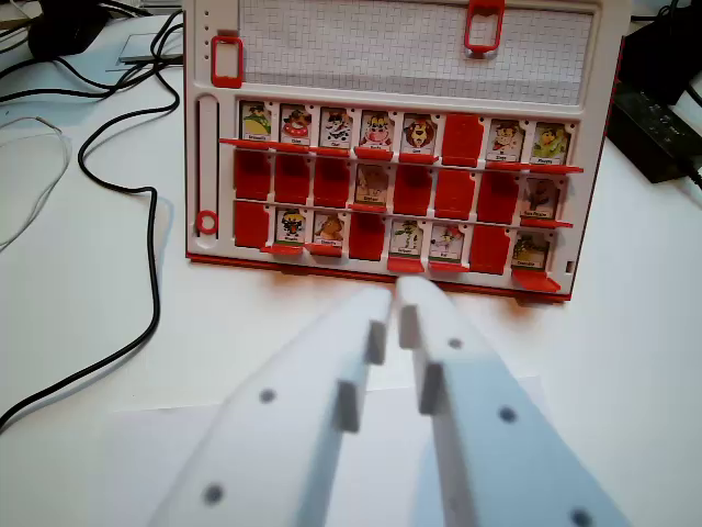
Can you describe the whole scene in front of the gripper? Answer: A pale two-fingered gripper reaches over a white table towards a red and white game board with rows of small picture cards, some showing and some hidden behind red flaps. Black cables and a thin white cord lie on the left, and more dark equipment sits at the right edge.
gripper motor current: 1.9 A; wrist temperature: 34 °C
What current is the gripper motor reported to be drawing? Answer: The gripper motor is drawing 1.9 A.
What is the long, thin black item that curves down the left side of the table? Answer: It is a black cable.
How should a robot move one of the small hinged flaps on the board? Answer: Push it gently, without forcing the hinge.
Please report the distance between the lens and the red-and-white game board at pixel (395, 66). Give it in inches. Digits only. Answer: 10.7
